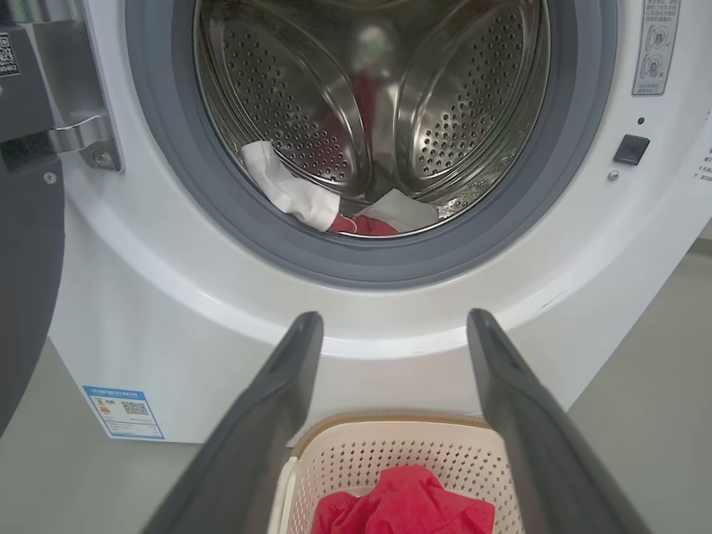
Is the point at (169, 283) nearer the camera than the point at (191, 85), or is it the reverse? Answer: the point at (191, 85)
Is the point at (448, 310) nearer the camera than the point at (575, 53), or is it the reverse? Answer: the point at (575, 53)
